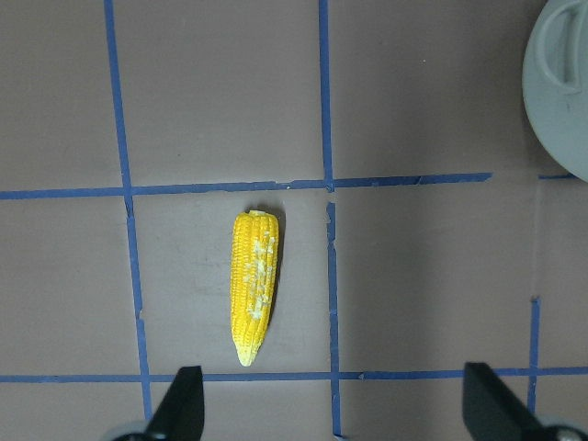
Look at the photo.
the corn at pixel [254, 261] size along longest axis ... 0.181 m
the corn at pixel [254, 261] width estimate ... 0.047 m
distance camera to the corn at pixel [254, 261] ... 0.459 m
